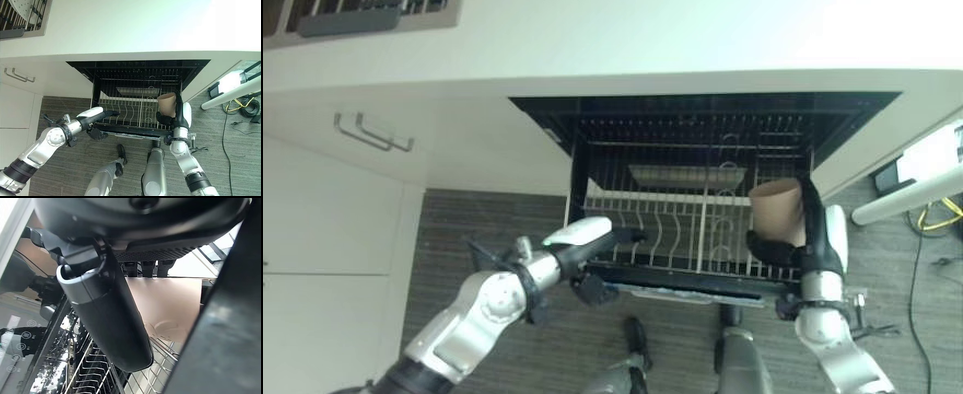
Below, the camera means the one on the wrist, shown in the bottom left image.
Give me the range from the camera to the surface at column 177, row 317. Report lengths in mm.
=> Roughly 115 millimeters.
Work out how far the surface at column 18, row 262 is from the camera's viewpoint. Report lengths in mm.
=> Roughly 192 millimeters.
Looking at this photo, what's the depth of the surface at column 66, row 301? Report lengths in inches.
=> Roughly 9.7 inches.
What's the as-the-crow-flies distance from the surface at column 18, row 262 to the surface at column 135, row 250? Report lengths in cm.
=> Roughly 22.3 centimeters.
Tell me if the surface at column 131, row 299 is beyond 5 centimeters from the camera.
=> Yes.
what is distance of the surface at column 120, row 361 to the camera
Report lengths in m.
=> Roughly 0.081 meters.
